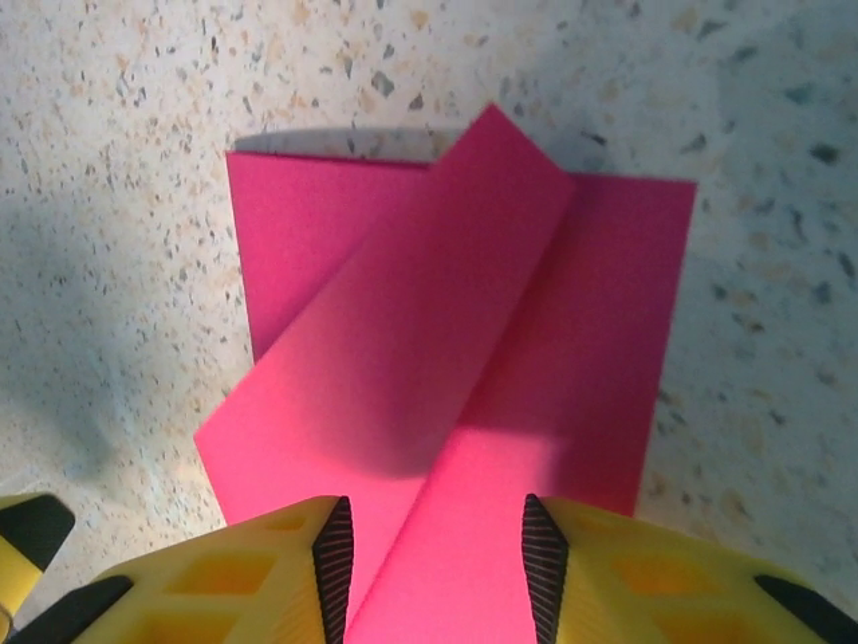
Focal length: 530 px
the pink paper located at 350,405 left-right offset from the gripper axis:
Left 0.018 m
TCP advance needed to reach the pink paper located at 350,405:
0.022 m
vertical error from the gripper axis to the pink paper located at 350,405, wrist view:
Up 0.010 m
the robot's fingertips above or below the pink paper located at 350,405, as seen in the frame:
Below
